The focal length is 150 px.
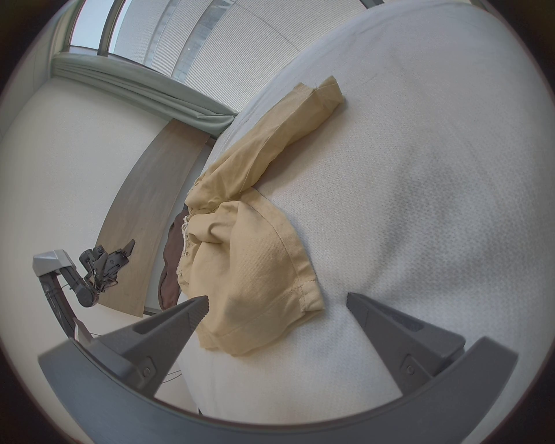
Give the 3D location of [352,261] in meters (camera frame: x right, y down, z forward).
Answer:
(0.042, 0.021, 0.075)

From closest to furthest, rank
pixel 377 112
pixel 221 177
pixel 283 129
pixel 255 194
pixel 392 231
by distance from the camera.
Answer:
pixel 392 231
pixel 377 112
pixel 283 129
pixel 255 194
pixel 221 177

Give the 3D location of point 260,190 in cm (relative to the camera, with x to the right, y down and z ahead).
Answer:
(-1.9, -4.0, 18.5)

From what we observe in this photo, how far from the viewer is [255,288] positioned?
0.300 ft

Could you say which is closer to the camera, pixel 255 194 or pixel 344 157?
pixel 344 157

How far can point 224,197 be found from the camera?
24.9 centimetres

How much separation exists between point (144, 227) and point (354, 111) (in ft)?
3.564

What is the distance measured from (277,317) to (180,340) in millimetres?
59

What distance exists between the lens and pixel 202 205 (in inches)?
11.57

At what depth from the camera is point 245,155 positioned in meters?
0.169

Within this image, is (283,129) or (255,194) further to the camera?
(255,194)

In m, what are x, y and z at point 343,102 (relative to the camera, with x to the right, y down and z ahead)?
(0.070, -0.125, 0.121)

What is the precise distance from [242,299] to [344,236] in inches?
2.99

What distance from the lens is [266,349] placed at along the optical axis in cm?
9.6

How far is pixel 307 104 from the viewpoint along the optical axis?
110 mm

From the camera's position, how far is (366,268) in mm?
68

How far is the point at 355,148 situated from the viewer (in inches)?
3.80

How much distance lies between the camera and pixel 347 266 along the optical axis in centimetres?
7.7

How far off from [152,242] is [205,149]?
85.9 centimetres

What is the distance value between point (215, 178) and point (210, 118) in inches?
44.69

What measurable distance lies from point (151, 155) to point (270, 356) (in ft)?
4.306

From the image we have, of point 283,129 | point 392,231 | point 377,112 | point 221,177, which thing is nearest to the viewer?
point 392,231

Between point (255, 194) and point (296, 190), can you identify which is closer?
point (296, 190)
